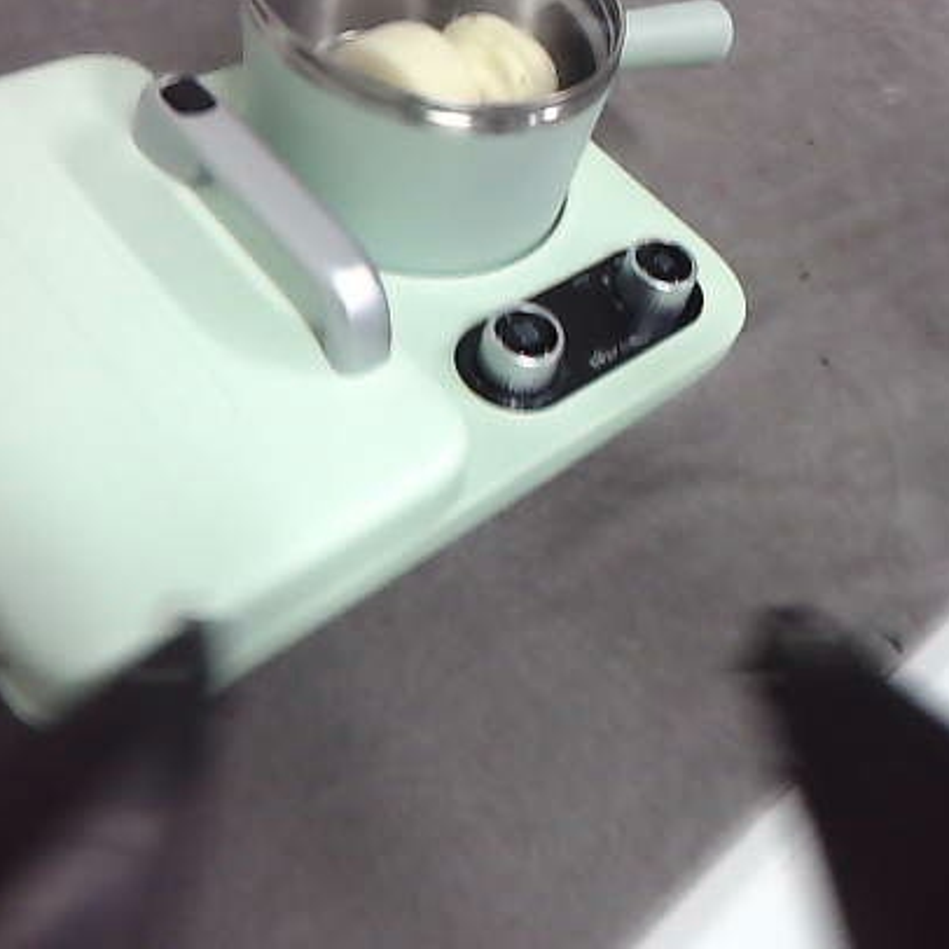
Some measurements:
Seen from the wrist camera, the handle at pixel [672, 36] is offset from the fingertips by 8.3 cm to the right.
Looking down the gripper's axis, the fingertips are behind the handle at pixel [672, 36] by 42.8 cm.
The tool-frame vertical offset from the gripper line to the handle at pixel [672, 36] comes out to 5.1 cm up.
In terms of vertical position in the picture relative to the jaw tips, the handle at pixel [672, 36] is further up.
